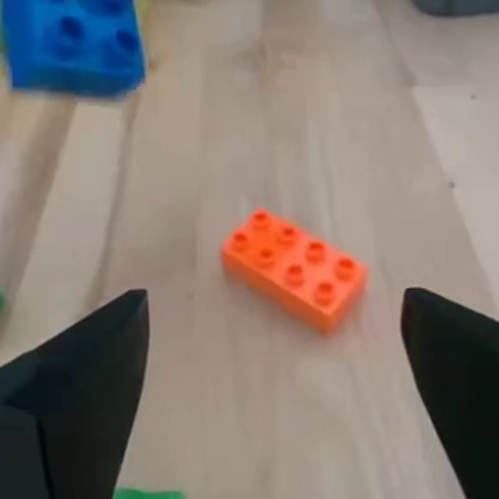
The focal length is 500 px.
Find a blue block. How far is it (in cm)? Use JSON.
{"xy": [70, 17], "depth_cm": 12.6}
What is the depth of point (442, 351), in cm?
8.8
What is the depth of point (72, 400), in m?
0.067
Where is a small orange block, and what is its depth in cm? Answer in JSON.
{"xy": [307, 275], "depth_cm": 22.2}
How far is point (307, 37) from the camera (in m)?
0.384
